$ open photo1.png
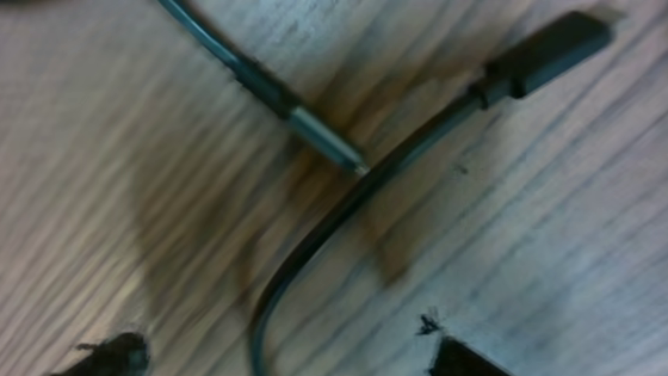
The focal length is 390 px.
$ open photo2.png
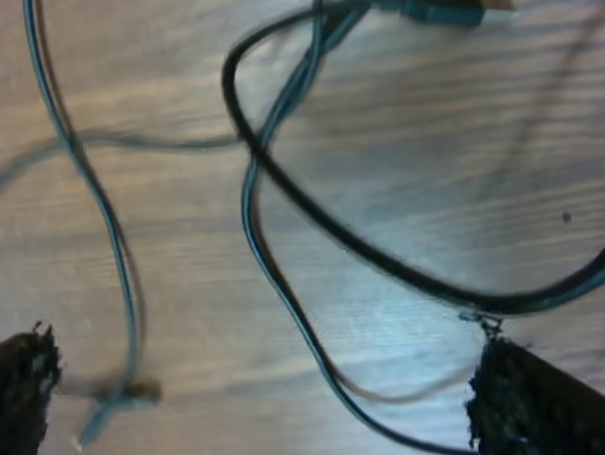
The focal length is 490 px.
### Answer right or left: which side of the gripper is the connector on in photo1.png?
right

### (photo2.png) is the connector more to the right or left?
right

